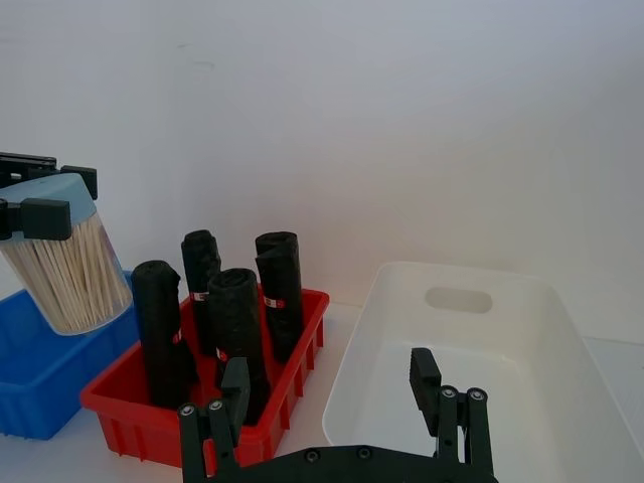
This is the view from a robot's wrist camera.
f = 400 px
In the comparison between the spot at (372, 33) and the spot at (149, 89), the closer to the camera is the spot at (372, 33).
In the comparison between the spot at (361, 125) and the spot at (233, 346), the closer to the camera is the spot at (233, 346).
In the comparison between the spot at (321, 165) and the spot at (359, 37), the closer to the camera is the spot at (359, 37).
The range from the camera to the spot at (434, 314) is 49.5 cm.
